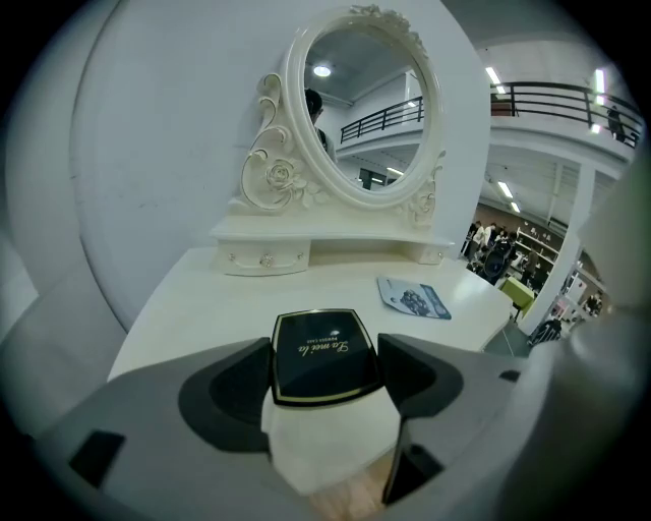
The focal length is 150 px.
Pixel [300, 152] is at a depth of 11.8 in.
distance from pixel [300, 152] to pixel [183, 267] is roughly 14.3 in
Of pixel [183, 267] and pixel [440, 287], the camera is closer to pixel [183, 267].
